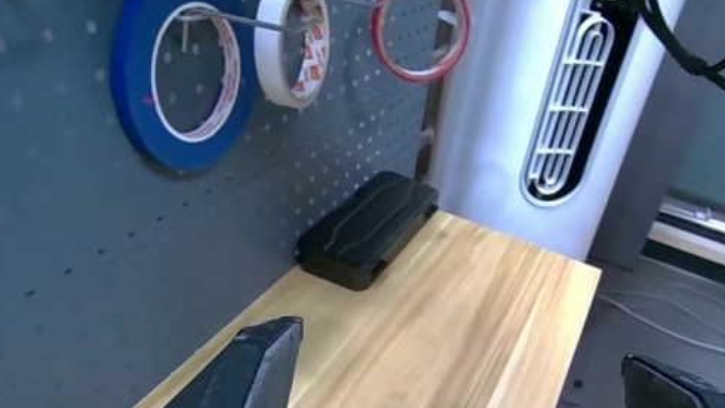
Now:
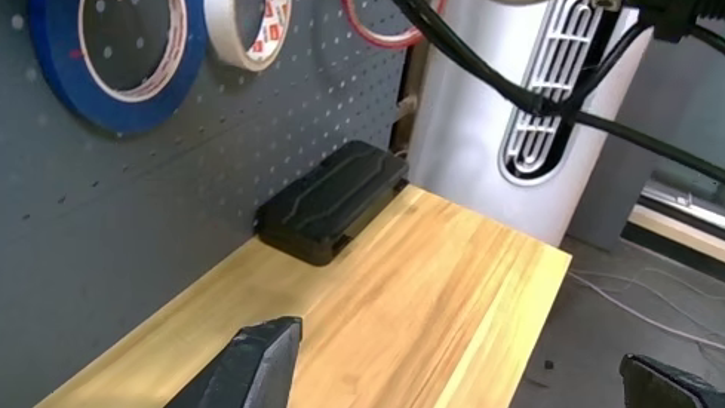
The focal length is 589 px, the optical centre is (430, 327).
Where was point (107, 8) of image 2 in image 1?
[173, 59]
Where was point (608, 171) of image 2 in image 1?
[625, 190]
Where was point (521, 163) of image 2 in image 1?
[542, 186]
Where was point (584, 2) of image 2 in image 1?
[596, 28]
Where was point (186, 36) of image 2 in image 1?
[239, 80]
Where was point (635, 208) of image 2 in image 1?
[654, 225]
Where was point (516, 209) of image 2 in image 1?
[540, 231]
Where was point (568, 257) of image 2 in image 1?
[598, 271]
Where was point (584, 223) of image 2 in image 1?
[605, 243]
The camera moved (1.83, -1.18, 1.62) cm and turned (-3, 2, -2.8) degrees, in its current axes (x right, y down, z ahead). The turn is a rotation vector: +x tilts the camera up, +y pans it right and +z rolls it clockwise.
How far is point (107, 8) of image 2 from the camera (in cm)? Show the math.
Match in image 1: (173, 59)
Lens distortion: small
With the camera's turn undone = (173, 59) rotated by (3, -2, 2.8) degrees = (156, 3)
Shift in x = 156 - 107 = 49 px
Pixels from centre = 156 - 430 = -274 px
Depth = (focal length * move right - pixels from centre * move ahead) / shift = (589 * 1.83 - (-274) * 1.62) / 49 = (1077.87 - (-443.88)) / 49 = 1521.75 / 49 = 31.1 cm
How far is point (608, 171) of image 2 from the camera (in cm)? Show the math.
Match in image 1: (625, 190)
Lens distortion: small
With the camera's turn undone = (625, 190) rotated by (3, -2, 2.8) degrees = (612, 168)
Shift in x = 612 - 608 = 4 px, too small to triangulate
Depth ≈ 175.0 cm
